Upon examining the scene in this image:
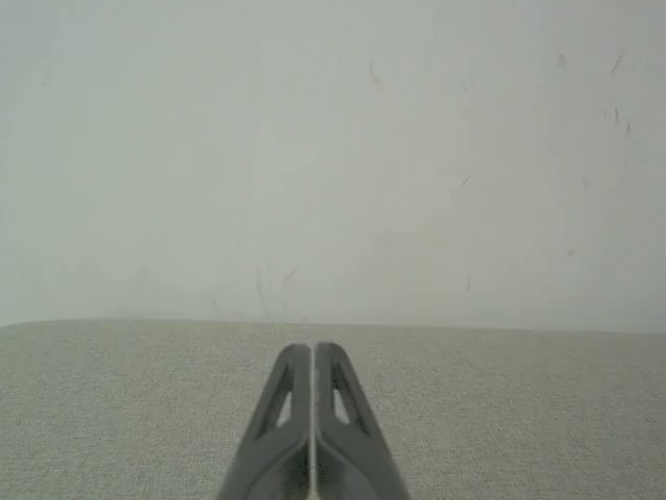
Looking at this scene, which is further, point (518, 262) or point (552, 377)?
point (518, 262)

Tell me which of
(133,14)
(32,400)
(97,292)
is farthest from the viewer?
(97,292)

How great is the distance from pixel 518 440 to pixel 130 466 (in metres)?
0.240

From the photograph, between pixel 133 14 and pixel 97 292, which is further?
pixel 97 292

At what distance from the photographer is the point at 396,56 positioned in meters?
0.551

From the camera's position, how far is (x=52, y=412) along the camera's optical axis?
34.7 cm

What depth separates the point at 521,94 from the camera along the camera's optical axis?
57.2 centimetres

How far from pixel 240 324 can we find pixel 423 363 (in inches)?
7.08

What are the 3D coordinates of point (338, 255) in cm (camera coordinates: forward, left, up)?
(63.4, -0.6, -0.7)

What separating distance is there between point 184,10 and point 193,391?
1.237 feet

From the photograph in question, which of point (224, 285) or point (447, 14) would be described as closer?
point (447, 14)

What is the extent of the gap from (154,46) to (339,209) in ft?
0.852

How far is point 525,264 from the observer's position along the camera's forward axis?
25.64 inches

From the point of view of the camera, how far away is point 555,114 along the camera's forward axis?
58.2 cm

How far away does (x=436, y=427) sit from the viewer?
13.09 inches

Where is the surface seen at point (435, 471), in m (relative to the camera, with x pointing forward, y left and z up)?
(0.294, -0.060, -0.130)

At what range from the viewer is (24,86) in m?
0.543

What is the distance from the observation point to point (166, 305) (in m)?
0.650

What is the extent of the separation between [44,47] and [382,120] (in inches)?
14.06

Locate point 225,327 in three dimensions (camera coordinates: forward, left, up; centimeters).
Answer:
(48.6, 10.2, -7.5)

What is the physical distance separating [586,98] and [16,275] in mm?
701

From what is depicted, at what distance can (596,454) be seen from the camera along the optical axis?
312 millimetres

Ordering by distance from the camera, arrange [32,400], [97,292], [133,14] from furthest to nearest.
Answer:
[97,292] > [133,14] > [32,400]
